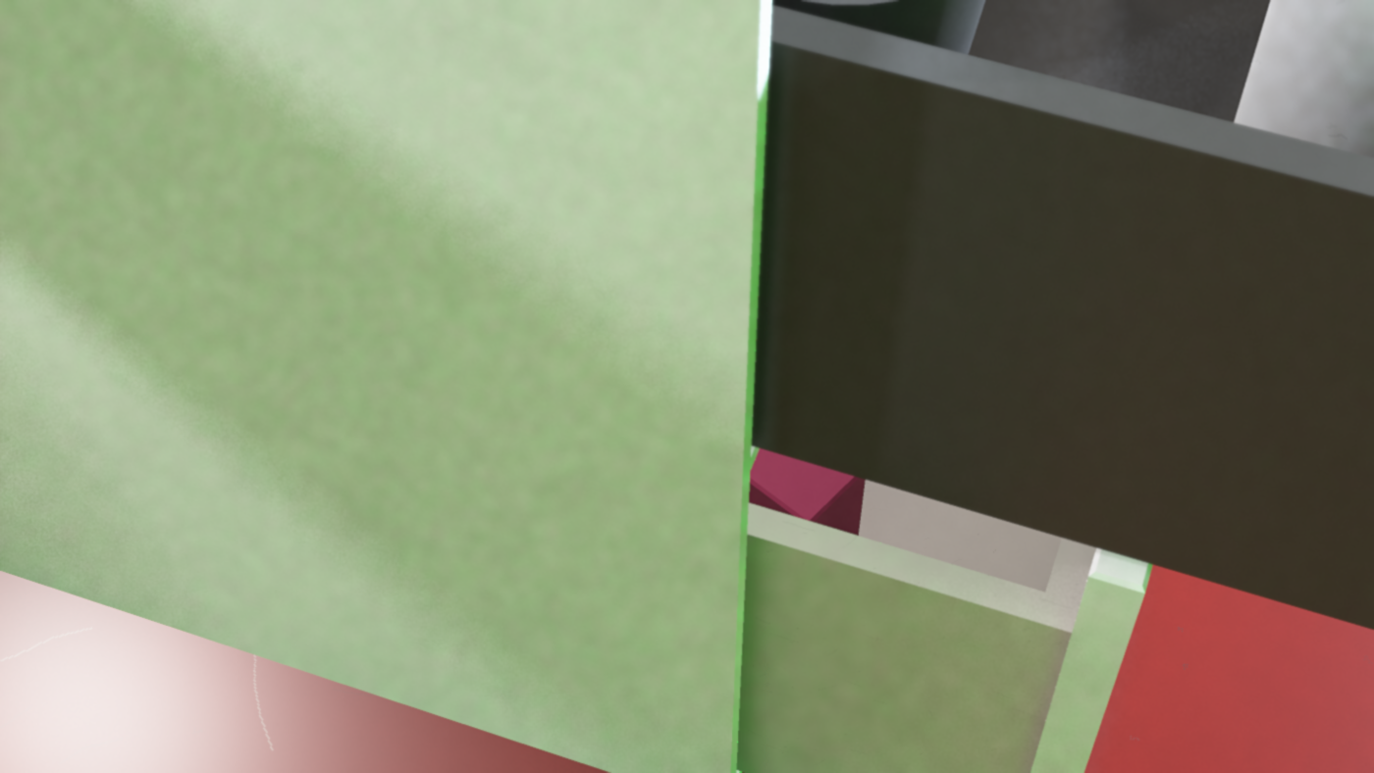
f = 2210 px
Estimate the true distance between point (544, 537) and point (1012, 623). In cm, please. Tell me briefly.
About 10.9 cm, straight-line.
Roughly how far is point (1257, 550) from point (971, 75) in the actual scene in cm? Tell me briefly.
Roughly 12.8 cm.
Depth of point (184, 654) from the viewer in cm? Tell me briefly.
I'd estimate 62.3 cm.
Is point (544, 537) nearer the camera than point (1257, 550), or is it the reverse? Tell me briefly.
Point (1257, 550) is closer to the camera.
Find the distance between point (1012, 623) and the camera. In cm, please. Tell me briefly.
48.9 cm or so.
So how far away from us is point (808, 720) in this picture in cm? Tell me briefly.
Roughly 56.0 cm from the viewpoint.
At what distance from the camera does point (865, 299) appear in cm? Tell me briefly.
Its depth is about 41.6 cm.
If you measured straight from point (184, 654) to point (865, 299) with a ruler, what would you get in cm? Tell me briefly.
28.7 cm or so.
